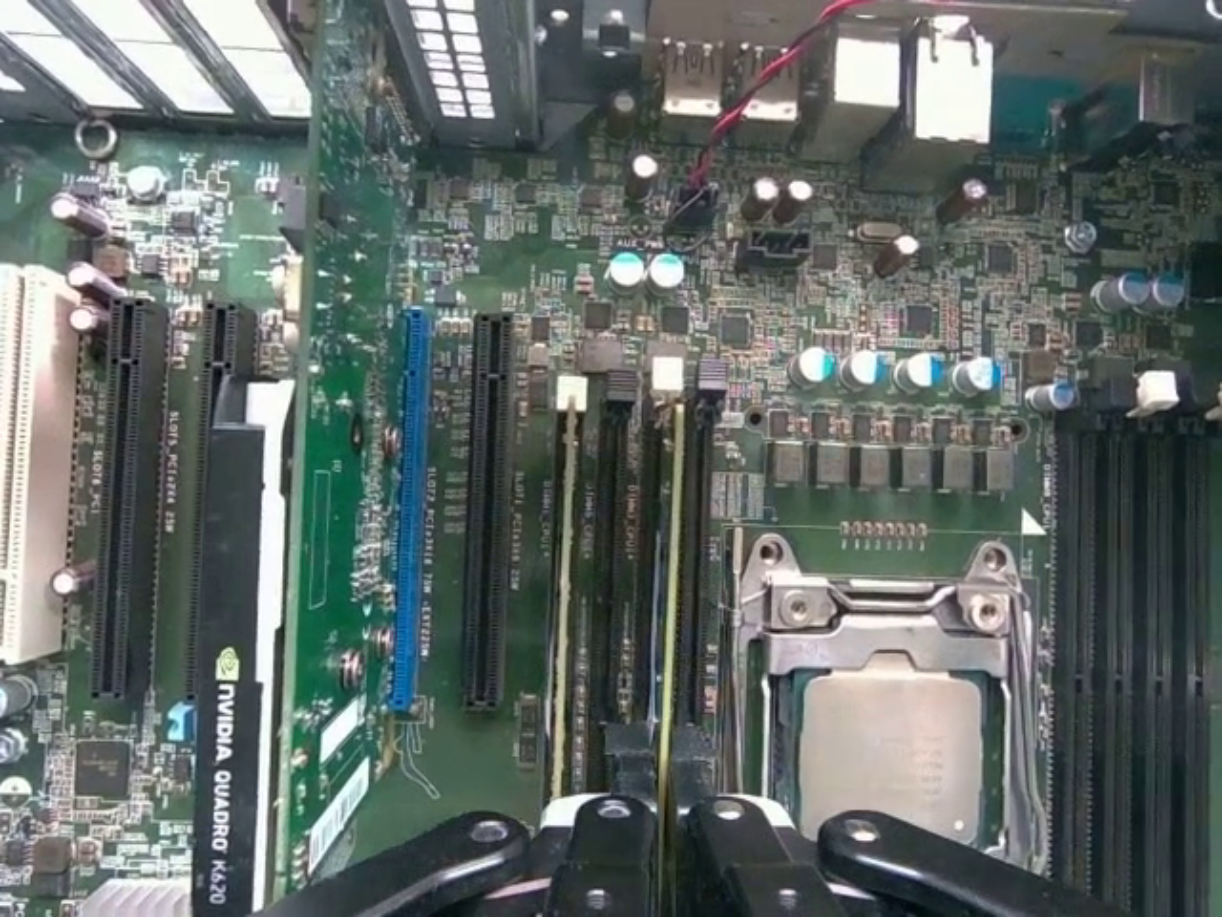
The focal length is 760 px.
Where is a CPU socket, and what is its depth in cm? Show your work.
Pixel: (892, 726)
Opposite edges: (731, 694), (1036, 704)
Size in the image = sqrt((1036 - 731)^2 + (704 - 694)^2) = 305 px
True size: about 7.5 cm
Distance = focal length * true size / size in the image = 760 * 7.5 / 305 = 18.7 cm
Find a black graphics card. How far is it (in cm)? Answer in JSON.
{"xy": [239, 652], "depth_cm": 10.9}
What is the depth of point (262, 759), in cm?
10.8
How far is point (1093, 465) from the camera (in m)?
0.187
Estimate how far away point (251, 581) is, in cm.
10.9
